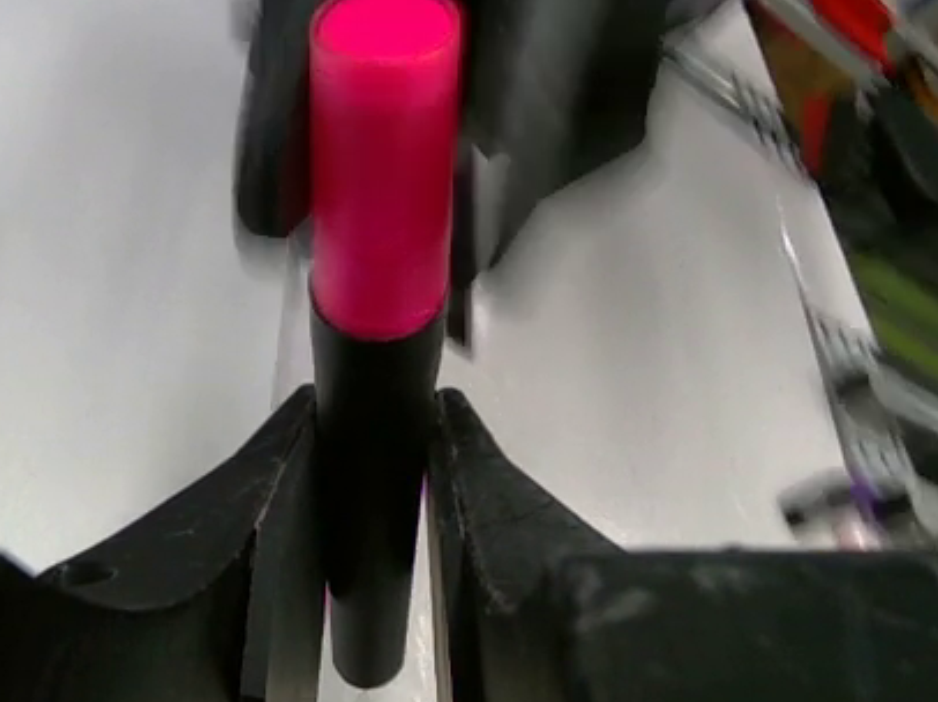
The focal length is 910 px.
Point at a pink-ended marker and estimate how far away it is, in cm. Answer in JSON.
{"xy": [389, 38], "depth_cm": 8.1}
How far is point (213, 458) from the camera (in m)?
0.375
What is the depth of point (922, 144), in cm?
151.9
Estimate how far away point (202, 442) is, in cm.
37.6
